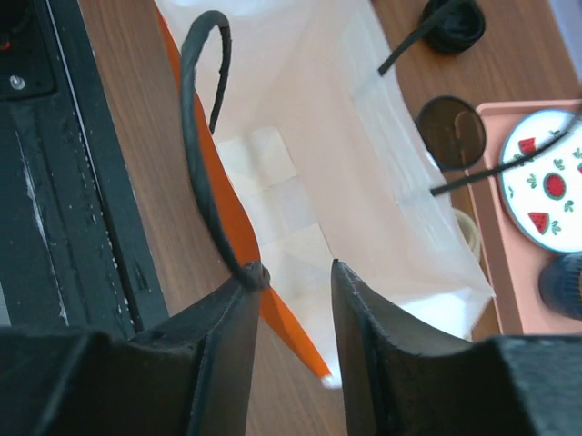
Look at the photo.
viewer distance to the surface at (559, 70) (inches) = 22.4
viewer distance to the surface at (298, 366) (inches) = 16.7
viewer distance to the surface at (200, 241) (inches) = 16.6
